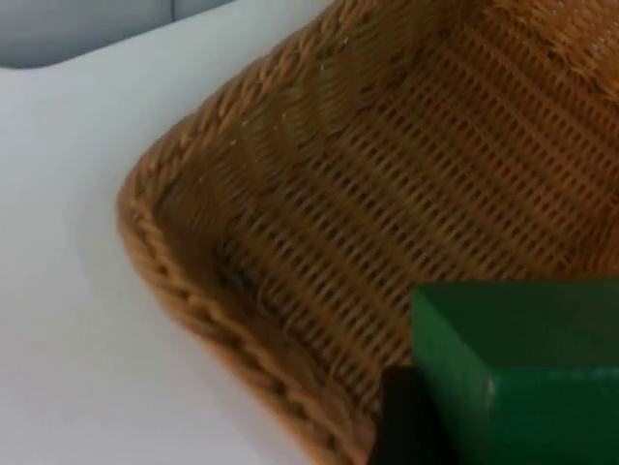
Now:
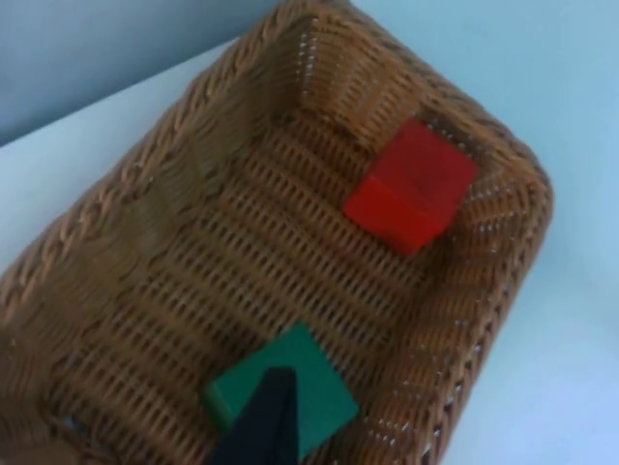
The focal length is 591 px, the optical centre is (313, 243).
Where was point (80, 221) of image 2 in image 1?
[278, 66]
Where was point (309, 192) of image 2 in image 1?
[495, 93]
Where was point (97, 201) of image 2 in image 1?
[296, 49]
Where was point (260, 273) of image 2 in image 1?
[435, 168]
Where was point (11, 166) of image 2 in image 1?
[202, 33]
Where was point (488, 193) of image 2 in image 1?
out of view
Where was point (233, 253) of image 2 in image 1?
[409, 143]
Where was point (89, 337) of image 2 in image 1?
[263, 201]
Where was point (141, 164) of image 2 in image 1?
[341, 19]
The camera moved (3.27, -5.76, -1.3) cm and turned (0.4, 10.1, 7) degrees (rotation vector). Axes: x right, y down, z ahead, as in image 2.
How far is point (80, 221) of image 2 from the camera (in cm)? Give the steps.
Same point in image 1: (278, 66)
Lens distortion: small
With the camera's turn undone = (278, 66) rotated by (-0.4, -10.1, -7) degrees = (150, 78)
Disparity in y = 78 - 221 = -143 px
Pixels from centre = 78 - 243 = -165 px
Depth = (focal length * move down - pixels from centre * move ahead) / disparity = (591 * (-5.76) - (-165) * (-1.3)) / (-143) = (-3404.16 - 214.5) / (-143) = -3618.66 / (-143) = 25.3 cm
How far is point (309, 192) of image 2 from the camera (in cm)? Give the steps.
Same point in image 1: (495, 93)
Lens distortion: small
With the camera's turn undone = (495, 93) rotated by (-0.4, -10.1, -7) degrees = (367, 88)
Disparity in y = 88 - 192 = -104 px
Pixels from centre = 88 - 243 = -155 px
Depth = (focal length * move down - pixels from centre * move ahead) / disparity = (591 * (-5.76) - (-155) * (-1.3)) / (-104) = (-3404.16 - 201.5) / (-104) = -3605.66 / (-104) = 34.7 cm
